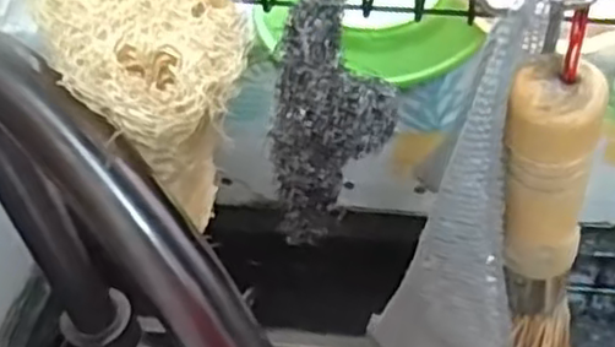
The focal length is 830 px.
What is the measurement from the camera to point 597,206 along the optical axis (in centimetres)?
55.8

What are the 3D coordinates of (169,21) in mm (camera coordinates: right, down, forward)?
(-44, -49, 268)

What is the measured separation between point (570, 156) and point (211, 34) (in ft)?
0.396

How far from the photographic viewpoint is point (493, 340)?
0.301 metres

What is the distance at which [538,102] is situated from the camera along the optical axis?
242 mm

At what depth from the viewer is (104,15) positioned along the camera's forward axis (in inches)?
10.24

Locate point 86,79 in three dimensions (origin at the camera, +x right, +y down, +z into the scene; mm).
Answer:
(-68, -29, 256)

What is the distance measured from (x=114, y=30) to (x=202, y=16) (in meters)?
0.029

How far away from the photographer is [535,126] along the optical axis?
24.4 centimetres

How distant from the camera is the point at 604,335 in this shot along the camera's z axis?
0.671 meters

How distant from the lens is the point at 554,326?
0.355 m

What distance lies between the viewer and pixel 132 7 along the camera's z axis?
26.4 centimetres

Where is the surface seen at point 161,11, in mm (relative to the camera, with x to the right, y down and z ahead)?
(-47, -52, 268)

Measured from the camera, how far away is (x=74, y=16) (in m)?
0.257

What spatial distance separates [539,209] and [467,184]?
3.1 centimetres
